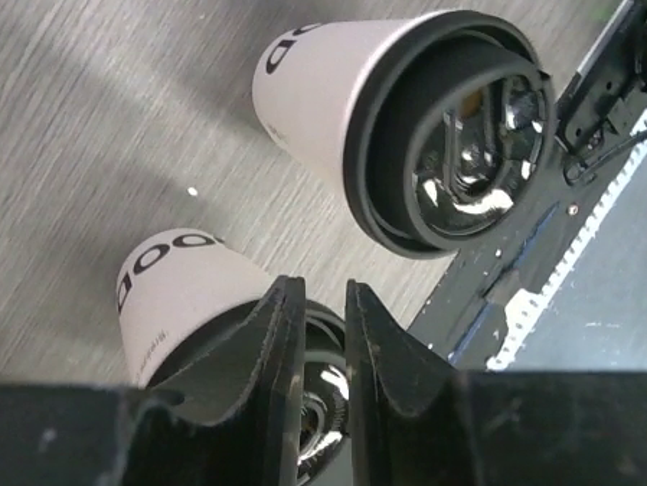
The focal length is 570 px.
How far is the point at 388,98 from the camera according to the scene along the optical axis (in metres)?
0.175

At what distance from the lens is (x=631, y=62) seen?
39.7cm

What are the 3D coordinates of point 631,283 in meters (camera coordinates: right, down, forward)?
(0.292, 0.038, 0.527)

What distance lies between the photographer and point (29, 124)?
23.3 cm

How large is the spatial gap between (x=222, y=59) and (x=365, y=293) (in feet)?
0.572

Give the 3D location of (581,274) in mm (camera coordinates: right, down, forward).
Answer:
(220, 27, 477)

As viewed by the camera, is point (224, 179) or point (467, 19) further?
point (224, 179)

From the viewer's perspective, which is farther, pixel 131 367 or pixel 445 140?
pixel 131 367

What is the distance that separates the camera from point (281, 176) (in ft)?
0.989

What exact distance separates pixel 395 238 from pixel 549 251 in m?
0.291

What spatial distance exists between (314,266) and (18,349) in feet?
0.518

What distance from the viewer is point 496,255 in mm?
416

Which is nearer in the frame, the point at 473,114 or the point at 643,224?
the point at 473,114

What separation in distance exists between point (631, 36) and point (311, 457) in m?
0.361

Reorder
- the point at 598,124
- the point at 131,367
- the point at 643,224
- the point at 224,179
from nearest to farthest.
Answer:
the point at 131,367 → the point at 224,179 → the point at 598,124 → the point at 643,224

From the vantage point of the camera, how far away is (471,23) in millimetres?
179

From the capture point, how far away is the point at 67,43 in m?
0.228

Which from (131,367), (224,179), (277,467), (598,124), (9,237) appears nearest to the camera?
(277,467)

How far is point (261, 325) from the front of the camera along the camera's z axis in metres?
0.107

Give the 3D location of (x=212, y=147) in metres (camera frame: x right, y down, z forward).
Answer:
(-0.054, -0.047, 0.276)

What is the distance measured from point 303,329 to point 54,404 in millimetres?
87

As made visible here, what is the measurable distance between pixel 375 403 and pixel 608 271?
495 mm

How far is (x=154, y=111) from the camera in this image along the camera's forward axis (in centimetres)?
25.6
